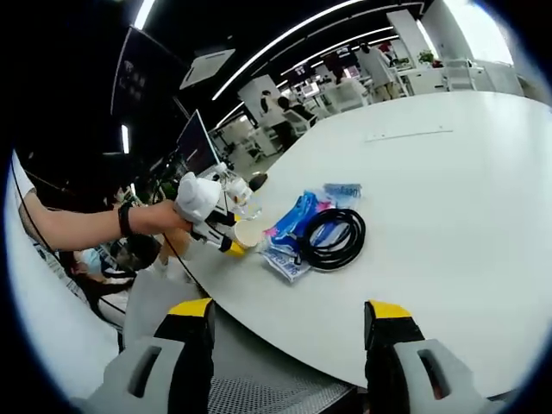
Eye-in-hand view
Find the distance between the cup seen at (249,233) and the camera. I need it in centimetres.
roughly 39.4 cm
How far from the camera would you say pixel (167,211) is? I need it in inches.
roughly 10.8 in
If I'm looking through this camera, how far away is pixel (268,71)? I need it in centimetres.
roughly 343.3 cm
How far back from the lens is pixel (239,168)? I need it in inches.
roughly 178.3 in
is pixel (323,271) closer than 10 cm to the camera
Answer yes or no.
no
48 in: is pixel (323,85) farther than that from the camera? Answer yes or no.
yes
